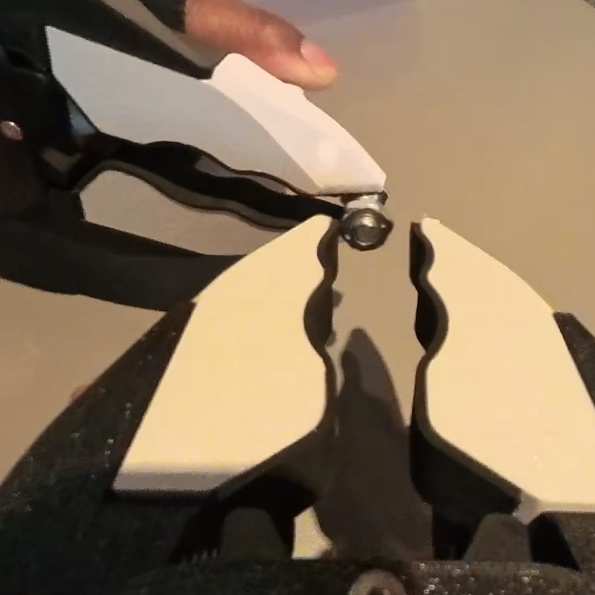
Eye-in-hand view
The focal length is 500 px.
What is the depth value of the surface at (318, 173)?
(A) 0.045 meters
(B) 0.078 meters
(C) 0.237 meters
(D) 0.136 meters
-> D
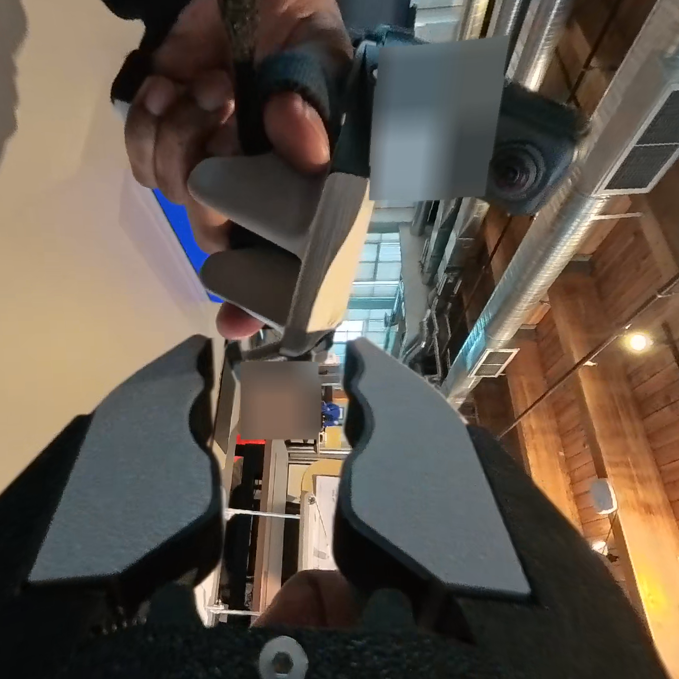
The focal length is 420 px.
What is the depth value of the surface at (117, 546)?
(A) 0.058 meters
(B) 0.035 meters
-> A
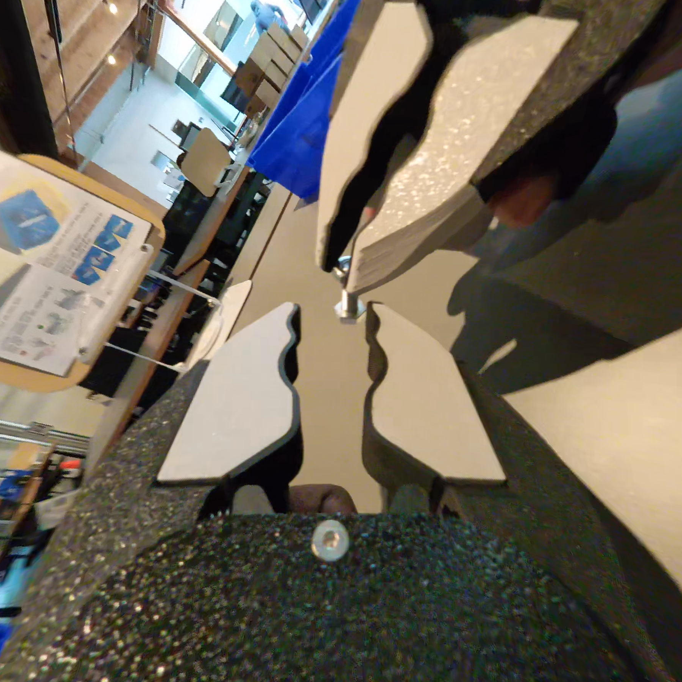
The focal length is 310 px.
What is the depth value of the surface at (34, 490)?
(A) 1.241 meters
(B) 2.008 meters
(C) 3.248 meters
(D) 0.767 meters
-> C
